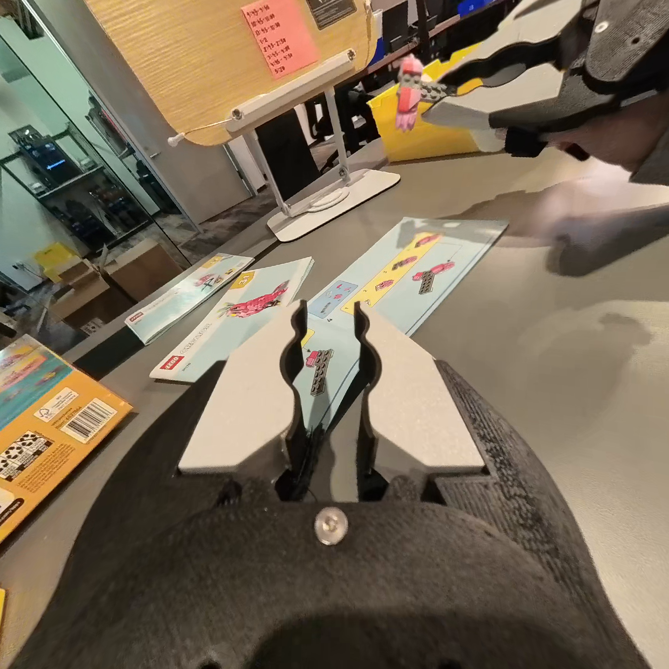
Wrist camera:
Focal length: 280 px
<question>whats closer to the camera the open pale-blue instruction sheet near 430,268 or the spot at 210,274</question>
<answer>the open pale-blue instruction sheet near 430,268</answer>
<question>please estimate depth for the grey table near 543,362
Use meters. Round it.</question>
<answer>roughly 0.17 m</answer>
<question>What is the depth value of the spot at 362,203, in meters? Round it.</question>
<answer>roughly 0.45 m</answer>
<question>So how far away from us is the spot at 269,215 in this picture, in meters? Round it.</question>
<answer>roughly 0.59 m</answer>
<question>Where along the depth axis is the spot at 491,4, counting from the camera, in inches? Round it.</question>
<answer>roughly 102 in</answer>
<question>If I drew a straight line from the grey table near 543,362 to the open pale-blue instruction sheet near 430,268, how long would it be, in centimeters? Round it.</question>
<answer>roughly 13 cm</answer>
